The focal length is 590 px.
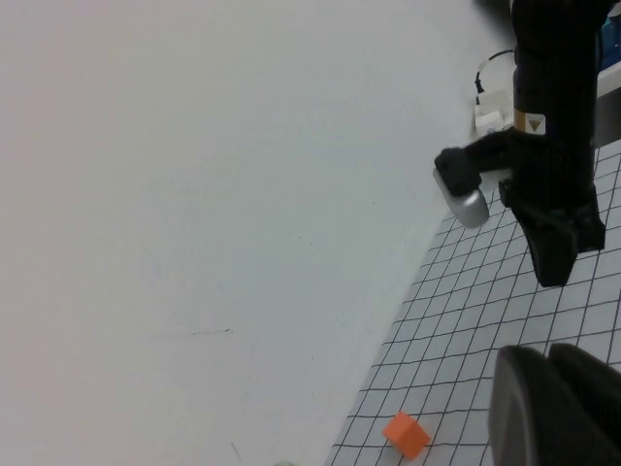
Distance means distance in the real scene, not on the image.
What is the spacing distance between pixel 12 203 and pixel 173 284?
0.208 metres

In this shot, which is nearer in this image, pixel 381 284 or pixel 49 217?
pixel 49 217

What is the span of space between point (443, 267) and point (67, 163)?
69.6 cm

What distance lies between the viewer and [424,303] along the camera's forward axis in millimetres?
1050

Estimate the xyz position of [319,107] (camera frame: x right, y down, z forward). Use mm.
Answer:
(12, -228, 1022)

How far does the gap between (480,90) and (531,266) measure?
685mm

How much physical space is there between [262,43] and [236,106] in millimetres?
137

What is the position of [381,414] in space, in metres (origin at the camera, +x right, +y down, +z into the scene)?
(0.101, 0.256, 0.866)

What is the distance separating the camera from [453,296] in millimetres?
1001

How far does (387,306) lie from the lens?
3.483 feet

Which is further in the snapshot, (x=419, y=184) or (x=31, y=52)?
(x=419, y=184)

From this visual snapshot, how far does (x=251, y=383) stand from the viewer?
2.656ft

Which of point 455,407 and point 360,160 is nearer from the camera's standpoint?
point 455,407

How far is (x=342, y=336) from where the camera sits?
37.80 inches

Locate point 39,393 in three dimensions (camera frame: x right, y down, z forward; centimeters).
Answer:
(-28.2, 16.0, 61.3)

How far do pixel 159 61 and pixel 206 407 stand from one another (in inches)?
18.11

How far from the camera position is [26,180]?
645 millimetres

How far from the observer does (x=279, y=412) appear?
2.746 ft

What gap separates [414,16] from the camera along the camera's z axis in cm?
131.7

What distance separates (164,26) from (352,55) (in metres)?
0.415

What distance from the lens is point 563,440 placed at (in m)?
0.082
